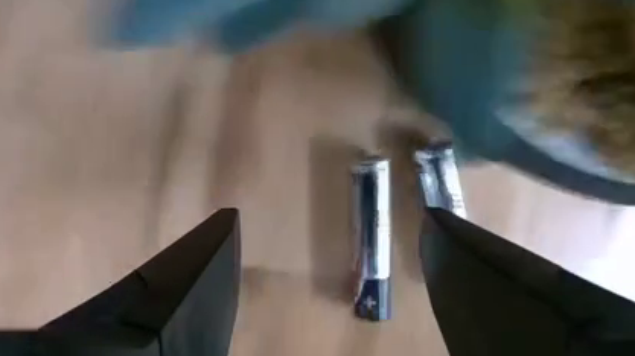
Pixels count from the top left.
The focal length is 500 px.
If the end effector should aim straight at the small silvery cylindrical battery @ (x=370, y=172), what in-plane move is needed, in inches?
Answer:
Right by 0.5 inches, up by 0.1 inches
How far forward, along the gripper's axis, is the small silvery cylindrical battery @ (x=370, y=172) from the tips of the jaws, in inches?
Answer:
1.1 inches
